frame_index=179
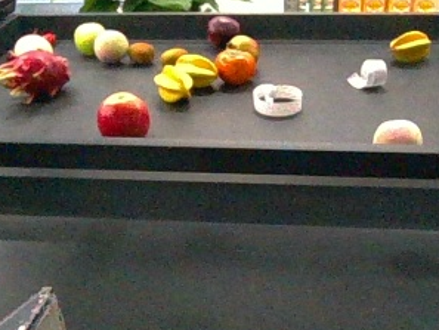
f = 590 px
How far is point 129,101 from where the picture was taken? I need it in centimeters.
I'd estimate 107 cm.
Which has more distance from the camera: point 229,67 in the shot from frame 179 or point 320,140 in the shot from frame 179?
Probably point 229,67 in the shot from frame 179.
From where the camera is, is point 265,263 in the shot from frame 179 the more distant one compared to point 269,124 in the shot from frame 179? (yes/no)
No
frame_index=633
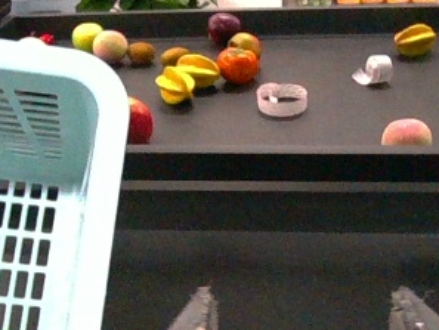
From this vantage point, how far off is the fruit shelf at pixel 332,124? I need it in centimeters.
It's 107 cm away.
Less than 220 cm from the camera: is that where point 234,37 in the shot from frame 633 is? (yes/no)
Yes
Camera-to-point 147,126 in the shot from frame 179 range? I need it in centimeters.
That's 108 cm.
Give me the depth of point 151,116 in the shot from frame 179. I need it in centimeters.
Approximately 117 cm.
